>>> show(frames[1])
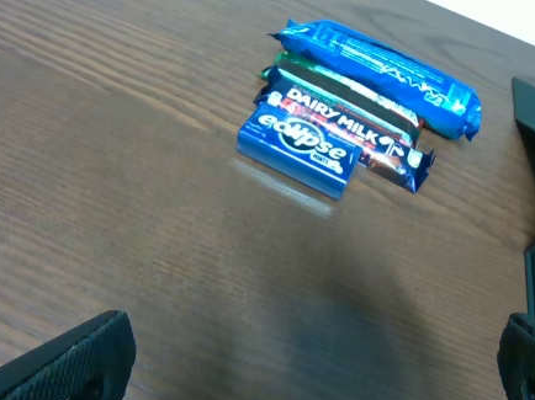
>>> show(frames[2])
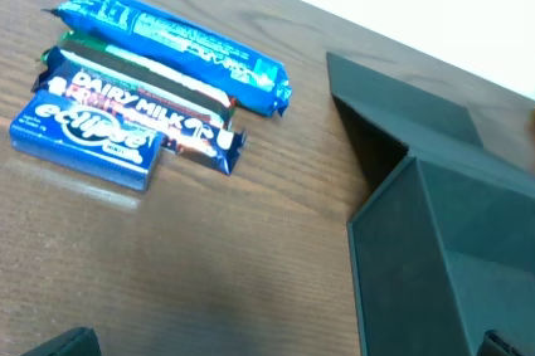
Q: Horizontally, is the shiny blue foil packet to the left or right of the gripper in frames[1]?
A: right
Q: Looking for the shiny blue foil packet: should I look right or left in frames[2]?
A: left
